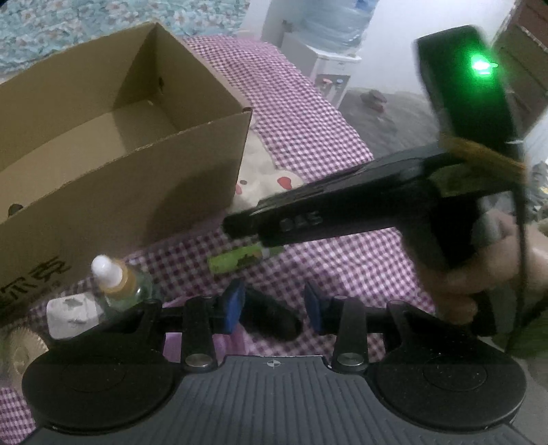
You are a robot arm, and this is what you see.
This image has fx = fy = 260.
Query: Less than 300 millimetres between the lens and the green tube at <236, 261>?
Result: yes
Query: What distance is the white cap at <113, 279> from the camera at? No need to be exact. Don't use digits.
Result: ninety millimetres
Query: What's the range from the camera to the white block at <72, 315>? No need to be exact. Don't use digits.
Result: ninety-nine millimetres
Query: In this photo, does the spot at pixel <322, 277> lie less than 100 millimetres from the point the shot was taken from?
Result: no
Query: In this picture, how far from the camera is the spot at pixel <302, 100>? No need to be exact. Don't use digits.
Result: three hundred twenty-three millimetres
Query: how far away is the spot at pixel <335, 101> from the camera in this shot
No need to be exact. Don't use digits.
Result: one thousand sixty-nine millimetres
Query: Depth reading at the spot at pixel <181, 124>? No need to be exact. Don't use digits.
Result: two hundred thirty millimetres
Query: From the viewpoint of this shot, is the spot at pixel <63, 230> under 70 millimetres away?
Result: no
